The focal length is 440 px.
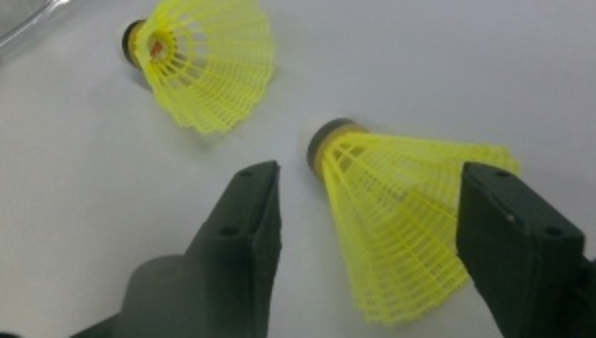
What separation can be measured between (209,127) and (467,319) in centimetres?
13.3

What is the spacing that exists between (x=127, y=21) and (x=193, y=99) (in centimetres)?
9.1

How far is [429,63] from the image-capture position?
19.8cm

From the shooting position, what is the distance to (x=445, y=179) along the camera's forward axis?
161 millimetres

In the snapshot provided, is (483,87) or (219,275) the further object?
(483,87)

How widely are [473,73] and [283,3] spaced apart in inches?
4.42

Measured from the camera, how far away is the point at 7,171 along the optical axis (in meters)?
0.228

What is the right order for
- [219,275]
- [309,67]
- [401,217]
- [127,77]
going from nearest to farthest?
[219,275], [401,217], [309,67], [127,77]

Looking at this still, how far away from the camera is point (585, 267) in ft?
0.217

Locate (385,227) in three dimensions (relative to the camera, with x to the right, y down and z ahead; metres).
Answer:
(0.033, 0.022, 0.163)

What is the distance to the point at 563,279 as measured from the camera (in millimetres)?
67

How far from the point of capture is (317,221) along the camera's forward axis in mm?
174

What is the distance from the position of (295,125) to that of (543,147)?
4.13 inches

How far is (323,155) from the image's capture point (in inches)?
6.98

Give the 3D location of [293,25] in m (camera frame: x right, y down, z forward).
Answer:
(-0.002, -0.076, 0.231)

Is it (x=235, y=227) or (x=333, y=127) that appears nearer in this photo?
(x=235, y=227)

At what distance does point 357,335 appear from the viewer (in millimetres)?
150

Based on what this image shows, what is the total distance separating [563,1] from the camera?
19.5cm

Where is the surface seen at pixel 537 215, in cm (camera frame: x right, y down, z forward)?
(4.2, 0.8, 7.3)

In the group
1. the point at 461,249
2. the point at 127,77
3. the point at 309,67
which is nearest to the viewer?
the point at 461,249

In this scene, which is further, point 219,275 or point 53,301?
point 53,301

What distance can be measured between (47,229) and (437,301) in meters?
0.172

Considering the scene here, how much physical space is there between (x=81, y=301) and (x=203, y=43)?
12.8 centimetres
